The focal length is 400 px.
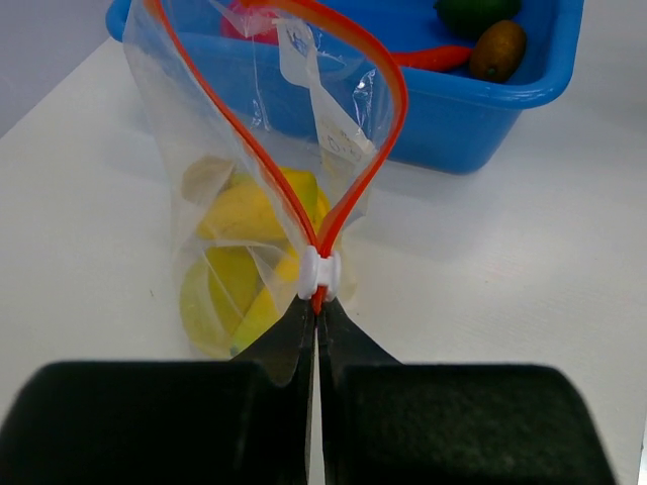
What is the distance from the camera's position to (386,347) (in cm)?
31.3

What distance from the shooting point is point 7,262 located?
0.387m

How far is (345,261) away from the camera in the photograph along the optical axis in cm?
35.2

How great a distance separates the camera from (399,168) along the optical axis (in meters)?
0.397

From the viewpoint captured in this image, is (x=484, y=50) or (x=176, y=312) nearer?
(x=176, y=312)

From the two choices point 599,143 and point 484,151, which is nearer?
point 484,151

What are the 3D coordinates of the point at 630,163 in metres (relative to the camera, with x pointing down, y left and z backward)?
(-0.079, -0.291, -0.371)

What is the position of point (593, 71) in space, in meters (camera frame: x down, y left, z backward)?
(-0.194, -0.298, -0.432)

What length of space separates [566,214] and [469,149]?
0.109 meters

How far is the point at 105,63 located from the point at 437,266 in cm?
50.4

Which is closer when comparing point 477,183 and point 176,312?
point 176,312

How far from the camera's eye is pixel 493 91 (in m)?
0.263

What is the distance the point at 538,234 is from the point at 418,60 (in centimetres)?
22.1

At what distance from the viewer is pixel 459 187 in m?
0.378

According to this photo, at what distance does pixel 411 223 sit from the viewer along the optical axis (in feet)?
1.198

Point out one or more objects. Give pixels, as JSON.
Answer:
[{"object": "orange-red zipper", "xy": [230, 120]}, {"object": "white slider", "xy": [318, 275]}]

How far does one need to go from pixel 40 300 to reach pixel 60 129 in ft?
0.740

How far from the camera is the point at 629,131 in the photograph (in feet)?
1.274
